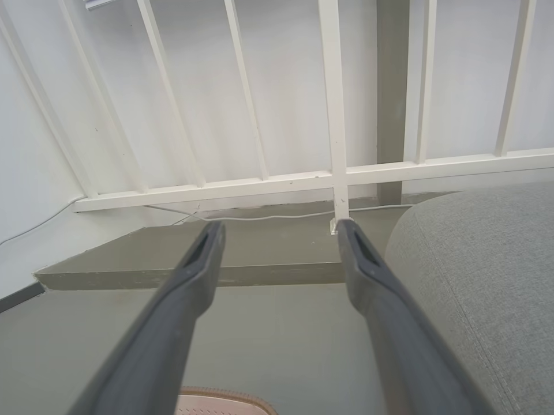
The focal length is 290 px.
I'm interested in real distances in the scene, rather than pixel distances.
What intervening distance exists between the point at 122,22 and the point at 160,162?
1.535 ft

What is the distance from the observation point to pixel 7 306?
87.6 centimetres

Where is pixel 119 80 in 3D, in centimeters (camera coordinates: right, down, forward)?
(-53.6, -43.3, 93.3)

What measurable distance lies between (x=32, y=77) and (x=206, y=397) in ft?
2.984

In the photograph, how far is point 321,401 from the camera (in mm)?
510

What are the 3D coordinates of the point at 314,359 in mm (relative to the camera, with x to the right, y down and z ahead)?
(78, 314, 582)

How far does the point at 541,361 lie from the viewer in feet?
0.688

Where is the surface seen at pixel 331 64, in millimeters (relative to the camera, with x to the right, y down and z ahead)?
(121, -317, 625)

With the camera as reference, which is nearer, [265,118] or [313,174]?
[313,174]

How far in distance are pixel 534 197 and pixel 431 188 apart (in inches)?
23.89

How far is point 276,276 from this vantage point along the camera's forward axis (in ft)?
2.522

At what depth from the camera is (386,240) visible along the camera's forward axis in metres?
0.759

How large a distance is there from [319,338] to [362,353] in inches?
3.66

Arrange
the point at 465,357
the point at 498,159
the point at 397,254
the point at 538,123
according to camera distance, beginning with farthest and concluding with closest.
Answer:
the point at 538,123, the point at 498,159, the point at 397,254, the point at 465,357

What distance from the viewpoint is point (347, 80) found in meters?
0.878

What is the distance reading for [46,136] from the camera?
802 mm

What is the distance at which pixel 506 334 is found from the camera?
0.779 ft

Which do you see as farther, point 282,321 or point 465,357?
point 282,321

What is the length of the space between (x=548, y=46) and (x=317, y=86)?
0.613 meters

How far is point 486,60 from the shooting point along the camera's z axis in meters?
0.743

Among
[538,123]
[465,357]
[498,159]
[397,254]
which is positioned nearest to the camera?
[465,357]

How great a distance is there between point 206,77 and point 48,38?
441 millimetres

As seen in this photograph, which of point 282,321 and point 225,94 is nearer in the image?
point 282,321
